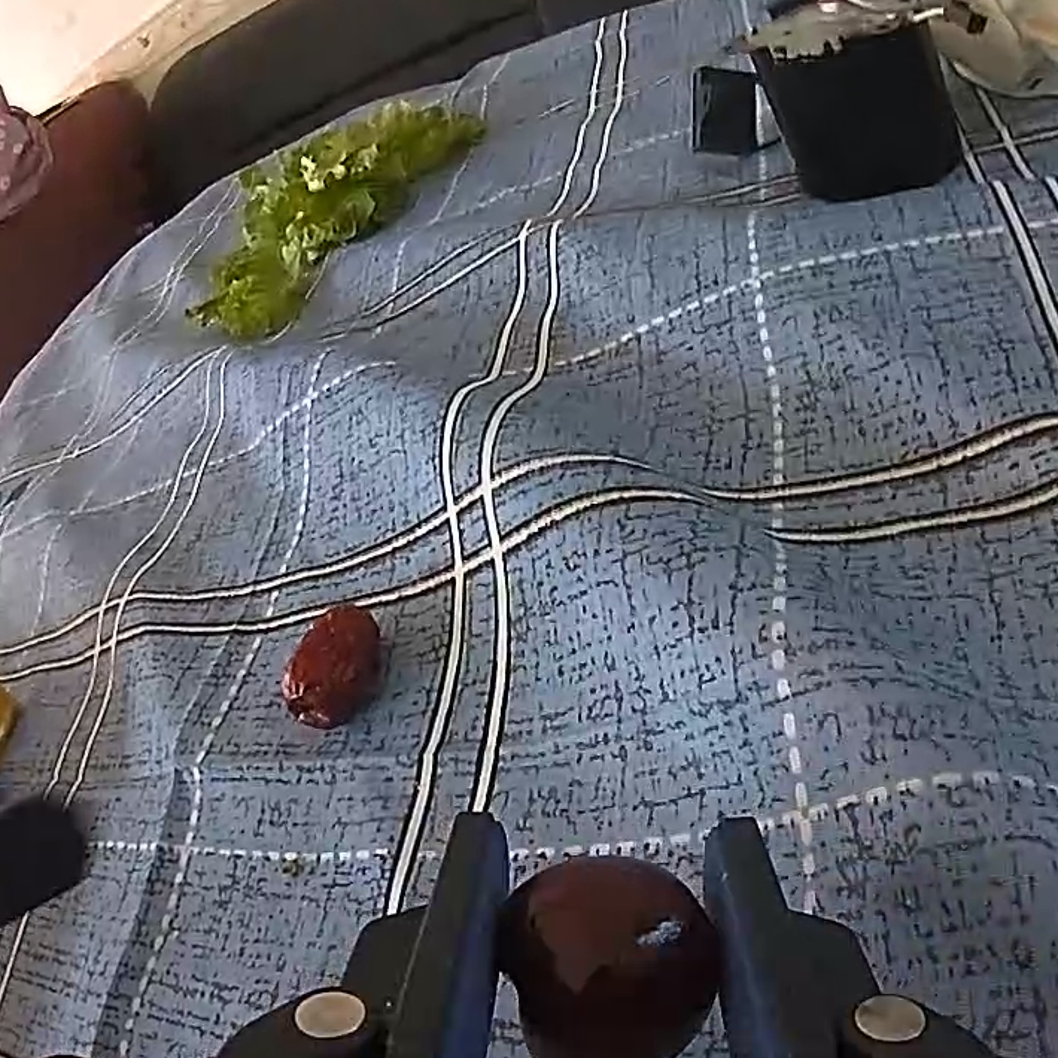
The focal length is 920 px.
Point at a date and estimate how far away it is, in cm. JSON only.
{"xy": [331, 666], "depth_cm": 20.7}
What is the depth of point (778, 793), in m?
0.15
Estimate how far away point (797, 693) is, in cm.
14.5
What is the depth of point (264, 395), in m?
0.32
